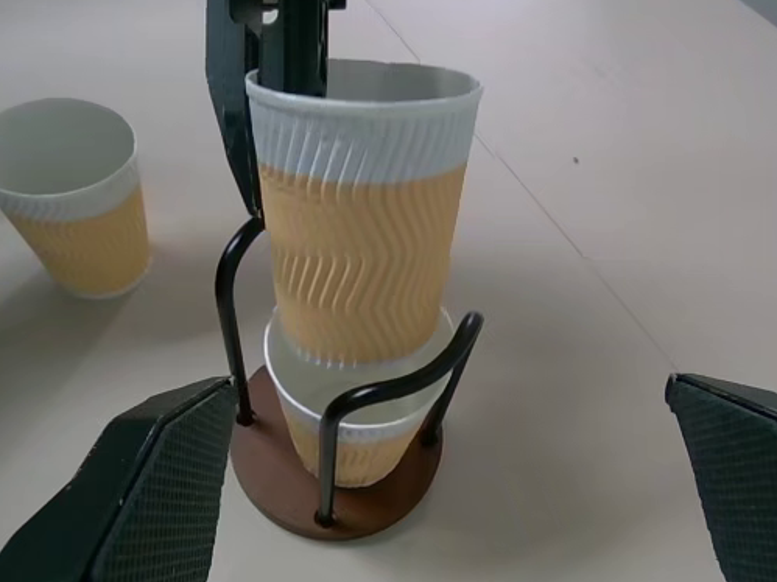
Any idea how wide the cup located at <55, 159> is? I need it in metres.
0.066 metres
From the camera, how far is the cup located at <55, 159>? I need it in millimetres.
306 millimetres
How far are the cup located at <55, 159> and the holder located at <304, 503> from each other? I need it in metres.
0.211 metres
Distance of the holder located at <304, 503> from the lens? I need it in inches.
11.0 inches
